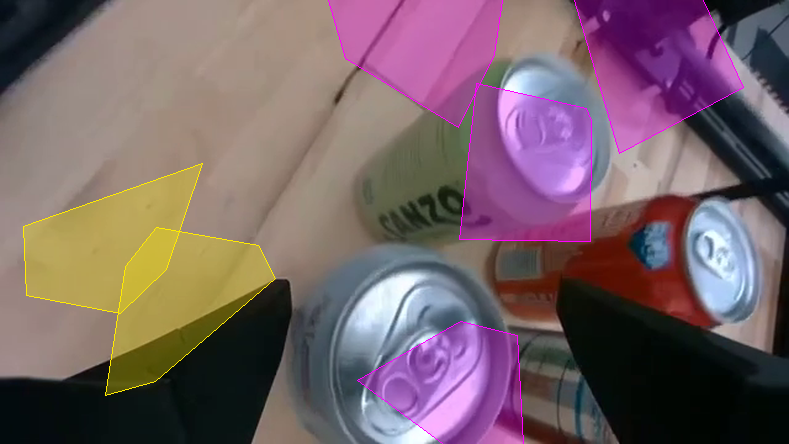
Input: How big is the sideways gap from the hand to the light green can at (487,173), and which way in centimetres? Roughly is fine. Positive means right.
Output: 2
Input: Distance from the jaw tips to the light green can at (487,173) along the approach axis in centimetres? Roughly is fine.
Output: 4
